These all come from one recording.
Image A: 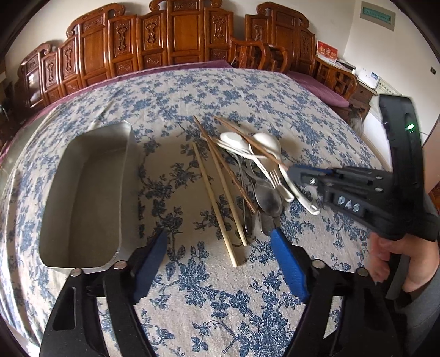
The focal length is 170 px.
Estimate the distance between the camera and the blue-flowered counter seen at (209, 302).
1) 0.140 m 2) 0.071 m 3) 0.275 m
1)

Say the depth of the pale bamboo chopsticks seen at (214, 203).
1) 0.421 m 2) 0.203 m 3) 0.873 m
2)

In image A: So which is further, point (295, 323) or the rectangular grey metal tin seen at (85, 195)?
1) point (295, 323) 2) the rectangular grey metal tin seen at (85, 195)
2)

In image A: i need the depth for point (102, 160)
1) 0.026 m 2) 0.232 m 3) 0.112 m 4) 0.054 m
2)

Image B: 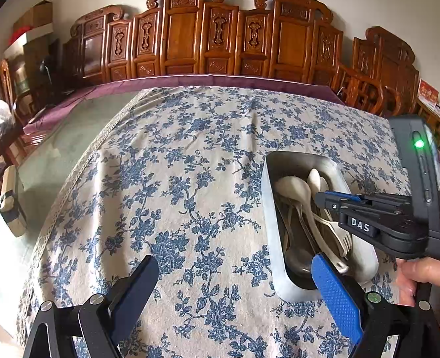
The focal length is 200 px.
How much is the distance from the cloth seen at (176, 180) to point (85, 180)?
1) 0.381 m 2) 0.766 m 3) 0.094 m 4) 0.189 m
4)

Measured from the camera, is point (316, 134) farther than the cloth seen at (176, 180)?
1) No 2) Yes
2)

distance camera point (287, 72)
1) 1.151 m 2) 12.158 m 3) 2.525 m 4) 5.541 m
1)

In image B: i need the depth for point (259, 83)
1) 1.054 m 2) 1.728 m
1)

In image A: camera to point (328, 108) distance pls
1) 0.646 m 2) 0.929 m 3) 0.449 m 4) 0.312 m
3)

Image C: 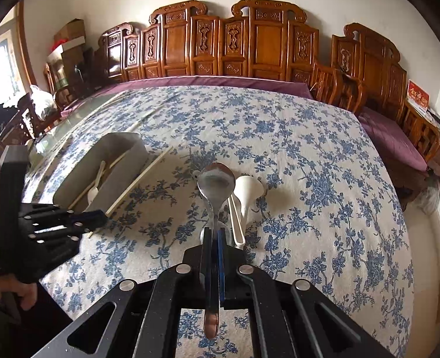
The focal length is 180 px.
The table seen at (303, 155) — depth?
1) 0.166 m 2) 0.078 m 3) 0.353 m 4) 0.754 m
3)

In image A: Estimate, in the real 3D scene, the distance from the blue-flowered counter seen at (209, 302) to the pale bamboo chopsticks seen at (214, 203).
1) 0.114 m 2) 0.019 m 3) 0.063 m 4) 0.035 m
1)

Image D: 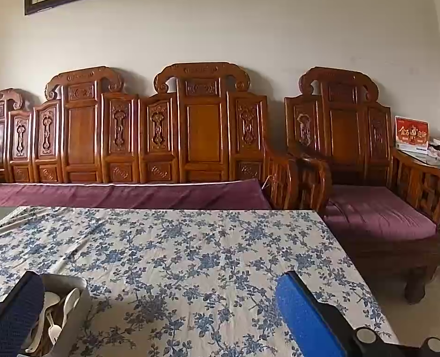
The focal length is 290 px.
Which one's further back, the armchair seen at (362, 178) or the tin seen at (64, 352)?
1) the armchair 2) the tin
1)

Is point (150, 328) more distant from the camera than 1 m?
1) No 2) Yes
1)

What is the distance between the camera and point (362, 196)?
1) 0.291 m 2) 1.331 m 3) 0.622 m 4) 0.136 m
2)

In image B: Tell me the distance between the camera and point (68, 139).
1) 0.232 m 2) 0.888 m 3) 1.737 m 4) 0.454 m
4)

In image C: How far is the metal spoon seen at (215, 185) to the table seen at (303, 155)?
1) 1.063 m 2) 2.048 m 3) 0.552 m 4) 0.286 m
4)

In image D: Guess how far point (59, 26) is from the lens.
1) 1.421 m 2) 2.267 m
1)

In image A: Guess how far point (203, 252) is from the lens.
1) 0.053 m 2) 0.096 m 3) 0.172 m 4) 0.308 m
3)

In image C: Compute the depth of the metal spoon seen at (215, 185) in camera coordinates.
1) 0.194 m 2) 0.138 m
2)

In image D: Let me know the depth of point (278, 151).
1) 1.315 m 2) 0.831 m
1)

